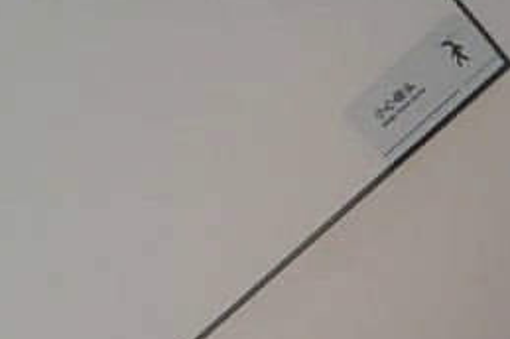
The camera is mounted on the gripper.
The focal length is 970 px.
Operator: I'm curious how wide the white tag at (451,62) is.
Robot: about 6.8 cm
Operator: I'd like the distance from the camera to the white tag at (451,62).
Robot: about 92.2 cm
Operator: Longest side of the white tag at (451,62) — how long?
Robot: about 14.3 cm
